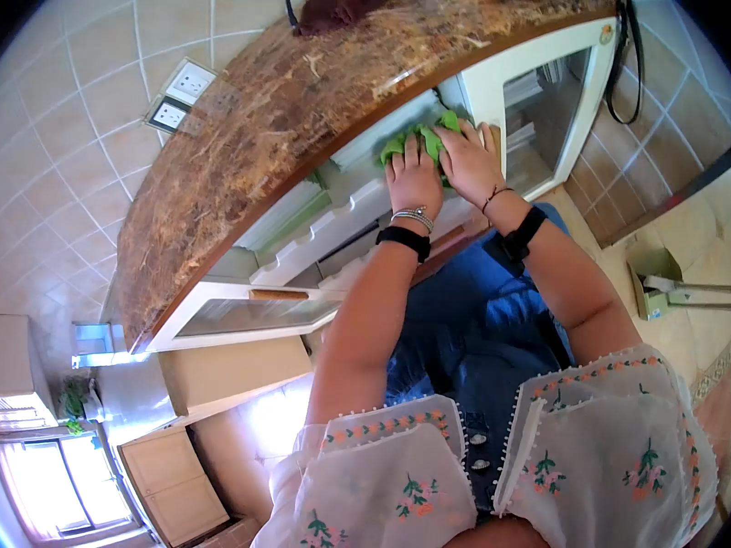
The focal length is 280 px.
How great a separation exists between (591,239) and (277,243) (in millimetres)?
1119

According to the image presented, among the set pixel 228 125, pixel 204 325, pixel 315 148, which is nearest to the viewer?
pixel 315 148

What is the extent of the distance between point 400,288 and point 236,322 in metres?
0.743

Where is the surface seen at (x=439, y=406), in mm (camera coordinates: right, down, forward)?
(80, 141, 272)

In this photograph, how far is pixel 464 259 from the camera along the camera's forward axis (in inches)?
28.09

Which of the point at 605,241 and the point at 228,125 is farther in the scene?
the point at 605,241

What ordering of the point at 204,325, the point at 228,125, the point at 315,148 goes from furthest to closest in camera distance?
the point at 204,325 → the point at 228,125 → the point at 315,148

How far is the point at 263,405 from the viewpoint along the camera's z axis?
1.498 m

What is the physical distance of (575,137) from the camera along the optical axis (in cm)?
52.5

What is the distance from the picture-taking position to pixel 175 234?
0.404 m

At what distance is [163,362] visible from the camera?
0.631 meters

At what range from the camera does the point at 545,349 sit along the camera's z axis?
407 millimetres

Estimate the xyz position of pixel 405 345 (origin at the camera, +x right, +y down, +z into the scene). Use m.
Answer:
(0.089, 0.159, 0.607)

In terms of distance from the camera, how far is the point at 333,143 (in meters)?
0.299

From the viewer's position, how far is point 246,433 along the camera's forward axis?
4.920 feet

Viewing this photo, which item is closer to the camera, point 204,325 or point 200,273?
point 200,273

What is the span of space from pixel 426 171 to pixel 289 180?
0.621 feet

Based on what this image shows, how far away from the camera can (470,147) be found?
1.124 ft

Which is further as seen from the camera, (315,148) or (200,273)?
(200,273)

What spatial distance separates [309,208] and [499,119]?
390mm

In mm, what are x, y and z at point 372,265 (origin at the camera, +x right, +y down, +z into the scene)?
(9, -10, 337)

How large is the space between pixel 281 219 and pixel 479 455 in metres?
0.522

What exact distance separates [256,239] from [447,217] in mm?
530
